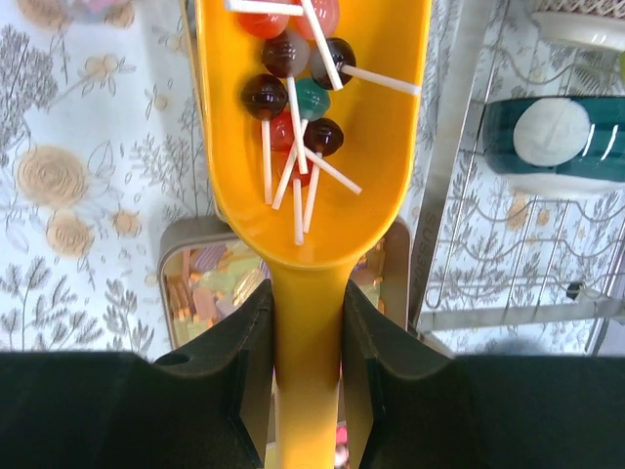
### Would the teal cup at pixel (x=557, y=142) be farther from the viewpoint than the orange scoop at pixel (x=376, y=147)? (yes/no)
Yes

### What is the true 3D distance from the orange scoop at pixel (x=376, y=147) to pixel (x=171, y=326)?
Approximately 202 mm

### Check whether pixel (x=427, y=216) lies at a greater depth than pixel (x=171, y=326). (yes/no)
Yes

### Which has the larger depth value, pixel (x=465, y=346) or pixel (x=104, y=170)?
Pixel (x=465, y=346)

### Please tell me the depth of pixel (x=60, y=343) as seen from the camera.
Approximately 290 mm

